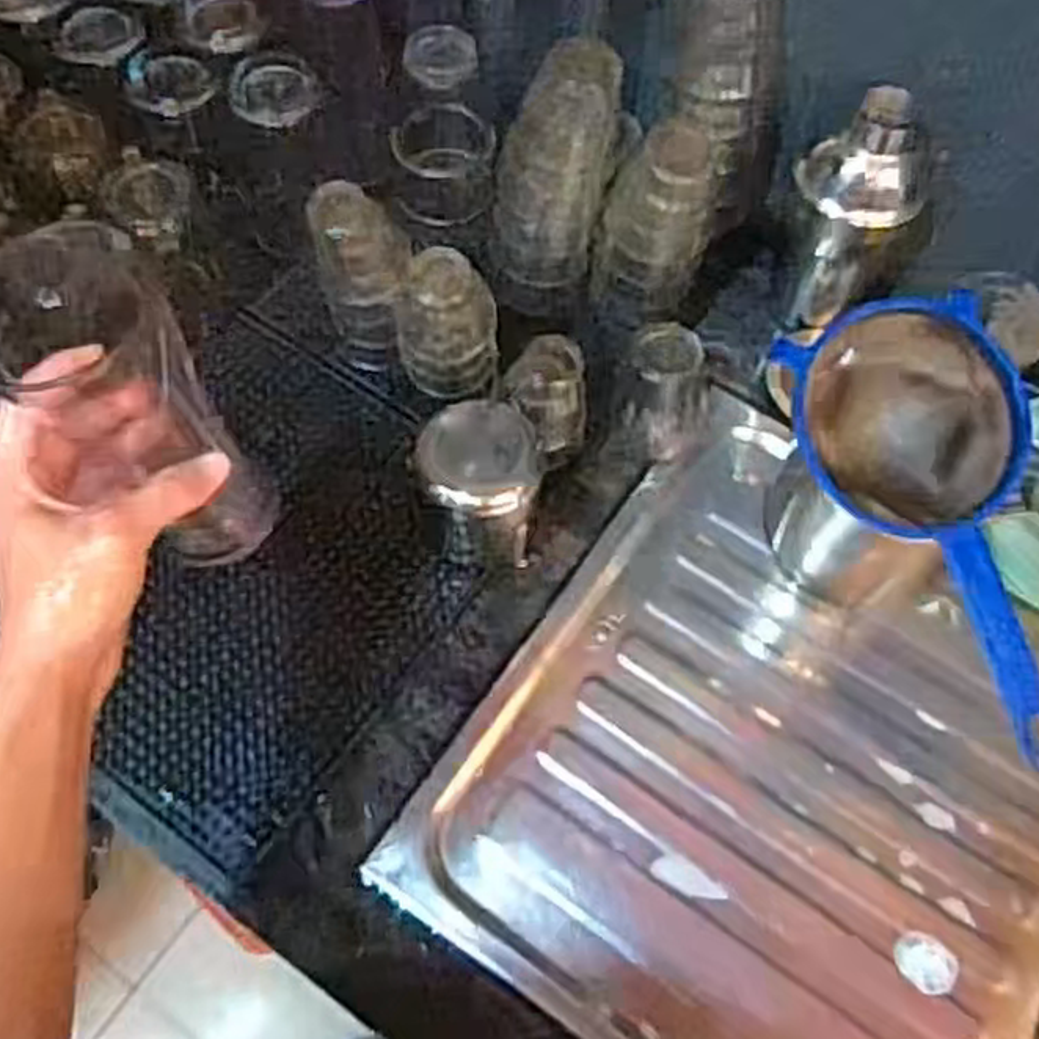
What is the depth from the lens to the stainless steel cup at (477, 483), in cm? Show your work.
Opposite edges: (480, 398), (480, 566)
Real span across the line of sight ~ 10.3 cm
Span in the image = 566 - 398 = 168 px
Focal length ~ 1120 px
Distance = focal length * real span / span in the image = 1120 * 10.3 / 168 = 68.7 cm
